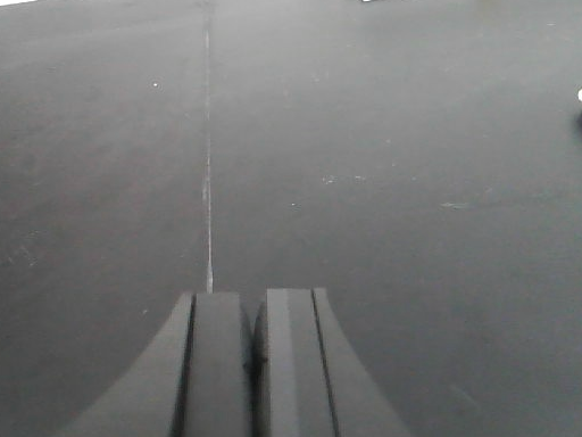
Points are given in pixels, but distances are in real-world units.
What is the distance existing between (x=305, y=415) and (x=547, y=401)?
19.8 cm

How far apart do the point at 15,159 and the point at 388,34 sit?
359 mm

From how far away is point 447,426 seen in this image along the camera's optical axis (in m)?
0.24

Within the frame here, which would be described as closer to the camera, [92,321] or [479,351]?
[479,351]

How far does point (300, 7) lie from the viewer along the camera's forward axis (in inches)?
24.99

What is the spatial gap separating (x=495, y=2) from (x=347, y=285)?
419 millimetres

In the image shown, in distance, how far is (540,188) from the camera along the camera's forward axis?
347mm

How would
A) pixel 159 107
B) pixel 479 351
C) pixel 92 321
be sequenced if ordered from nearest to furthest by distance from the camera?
1. pixel 479 351
2. pixel 92 321
3. pixel 159 107

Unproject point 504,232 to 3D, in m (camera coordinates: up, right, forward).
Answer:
(-0.007, 0.117, 0.321)

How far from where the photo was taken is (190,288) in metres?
0.31

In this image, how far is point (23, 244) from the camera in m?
0.35

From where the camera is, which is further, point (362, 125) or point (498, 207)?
point (362, 125)

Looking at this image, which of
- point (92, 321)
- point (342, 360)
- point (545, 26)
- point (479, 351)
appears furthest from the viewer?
point (545, 26)

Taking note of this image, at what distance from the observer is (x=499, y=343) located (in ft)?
0.88

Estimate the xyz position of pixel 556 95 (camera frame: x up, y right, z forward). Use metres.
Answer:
(0.092, 0.196, 0.428)

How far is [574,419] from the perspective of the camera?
23.7 centimetres

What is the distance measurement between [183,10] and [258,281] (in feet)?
1.56

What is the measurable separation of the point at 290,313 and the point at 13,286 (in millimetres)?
270

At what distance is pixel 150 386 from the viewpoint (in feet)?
0.27

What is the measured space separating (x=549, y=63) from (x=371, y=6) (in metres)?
0.22

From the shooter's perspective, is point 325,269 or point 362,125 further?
point 362,125

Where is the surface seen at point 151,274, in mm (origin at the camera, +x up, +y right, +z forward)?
(-32, -79, 318)

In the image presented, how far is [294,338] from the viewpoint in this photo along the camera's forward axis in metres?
0.10
